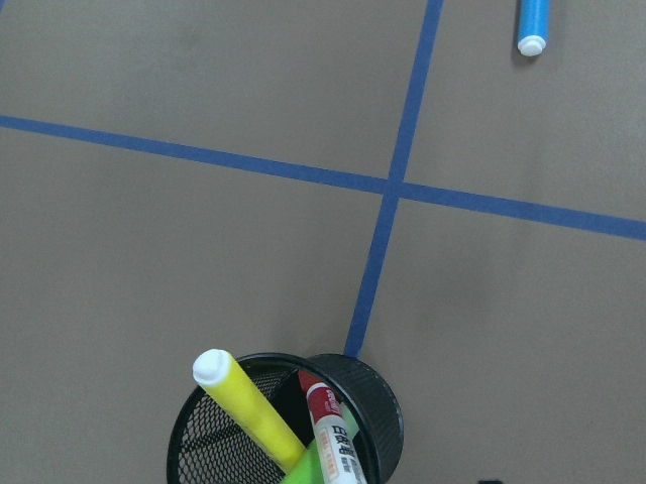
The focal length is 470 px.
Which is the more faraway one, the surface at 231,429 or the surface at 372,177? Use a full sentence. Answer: Of the two, the surface at 231,429 and the surface at 372,177, the farther is the surface at 372,177.
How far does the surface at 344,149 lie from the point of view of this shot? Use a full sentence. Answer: Measured from the camera, the surface at 344,149 is 30.2 centimetres away.
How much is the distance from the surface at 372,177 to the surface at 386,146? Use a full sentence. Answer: The distance separating the surface at 372,177 and the surface at 386,146 is roughly 2.2 centimetres.
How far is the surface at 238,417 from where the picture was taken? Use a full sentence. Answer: The camera's distance to the surface at 238,417 comes out to 18.3 centimetres.
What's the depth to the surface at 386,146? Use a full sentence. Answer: The camera's distance to the surface at 386,146 comes out to 29.5 centimetres.
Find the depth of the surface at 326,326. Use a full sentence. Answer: The scene depth at the surface at 326,326 is 28.4 centimetres.
